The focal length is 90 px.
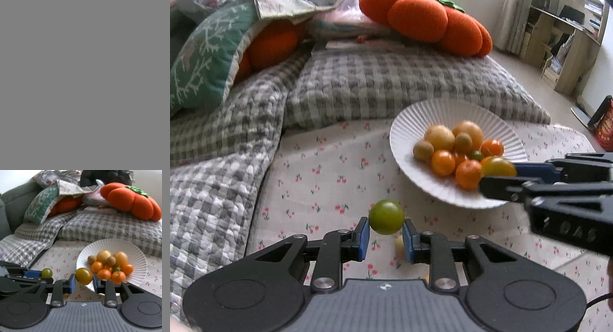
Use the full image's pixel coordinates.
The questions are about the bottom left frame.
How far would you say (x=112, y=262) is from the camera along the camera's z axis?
0.243m

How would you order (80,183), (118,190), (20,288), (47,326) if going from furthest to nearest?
(80,183) → (118,190) → (20,288) → (47,326)

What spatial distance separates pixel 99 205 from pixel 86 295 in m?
0.503

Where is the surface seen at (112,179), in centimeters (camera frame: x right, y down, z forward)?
(32.4, -75.5, 72.4)

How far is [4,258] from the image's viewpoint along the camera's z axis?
0.339 meters

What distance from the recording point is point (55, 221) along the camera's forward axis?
463mm

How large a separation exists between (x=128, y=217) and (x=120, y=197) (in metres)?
0.108

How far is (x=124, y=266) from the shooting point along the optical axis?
230 millimetres

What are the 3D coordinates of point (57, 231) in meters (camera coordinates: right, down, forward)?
(-0.114, -0.093, 0.427)

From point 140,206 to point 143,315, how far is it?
1.356 feet

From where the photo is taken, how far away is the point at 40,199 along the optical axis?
45.7 cm

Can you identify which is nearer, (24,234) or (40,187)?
(24,234)

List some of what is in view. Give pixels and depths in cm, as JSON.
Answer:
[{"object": "yellow-green tomato", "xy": [84, 276], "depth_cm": 13.2}]

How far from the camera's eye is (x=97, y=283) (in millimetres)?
101

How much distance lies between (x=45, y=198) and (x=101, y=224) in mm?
366

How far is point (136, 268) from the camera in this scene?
0.760 feet

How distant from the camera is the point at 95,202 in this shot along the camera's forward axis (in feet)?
1.690

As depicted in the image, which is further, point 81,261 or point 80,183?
point 80,183
